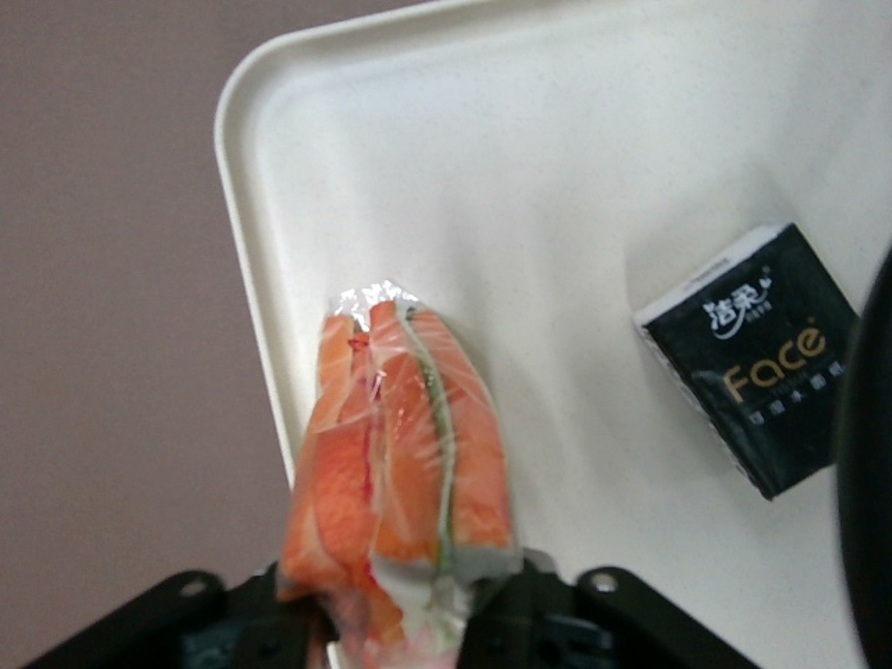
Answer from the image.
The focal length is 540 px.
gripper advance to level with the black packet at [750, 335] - 0.013 meters.
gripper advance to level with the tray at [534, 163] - 0.045 meters.
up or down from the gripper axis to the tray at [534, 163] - Up.
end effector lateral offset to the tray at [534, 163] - 0.038 meters to the right.
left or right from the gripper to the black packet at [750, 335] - Right.
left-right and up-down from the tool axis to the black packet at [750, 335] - 0.100 meters to the right, then 0.052 meters up.
